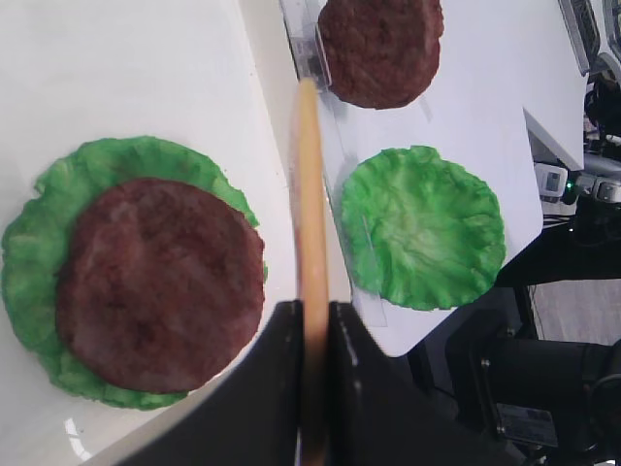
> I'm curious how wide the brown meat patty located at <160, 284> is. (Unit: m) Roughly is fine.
0.09 m
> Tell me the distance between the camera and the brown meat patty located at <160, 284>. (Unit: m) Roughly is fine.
0.19 m
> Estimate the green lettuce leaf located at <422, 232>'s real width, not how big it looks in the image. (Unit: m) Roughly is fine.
0.10 m
